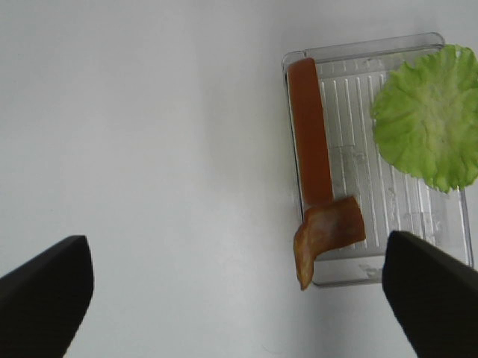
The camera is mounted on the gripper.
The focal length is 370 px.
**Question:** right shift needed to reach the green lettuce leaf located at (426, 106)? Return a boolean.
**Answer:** True

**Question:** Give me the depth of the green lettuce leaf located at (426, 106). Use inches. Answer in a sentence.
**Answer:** In camera coordinates, the green lettuce leaf located at (426, 106) has a depth of 12.7 inches.

